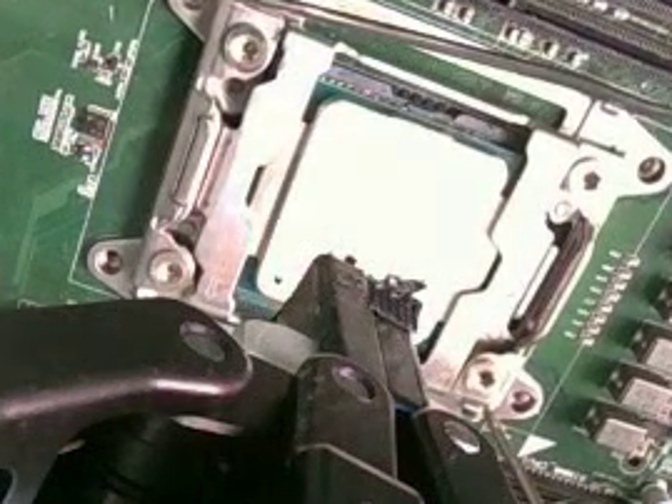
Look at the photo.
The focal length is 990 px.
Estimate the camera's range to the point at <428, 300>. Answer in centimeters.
roughly 20 centimeters
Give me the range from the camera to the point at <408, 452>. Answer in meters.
roughly 0.12 meters
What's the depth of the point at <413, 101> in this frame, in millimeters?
roughly 191 millimeters
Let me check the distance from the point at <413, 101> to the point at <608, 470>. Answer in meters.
roughly 0.10 meters
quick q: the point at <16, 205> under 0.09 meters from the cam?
no
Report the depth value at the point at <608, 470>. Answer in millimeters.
roughly 227 millimeters
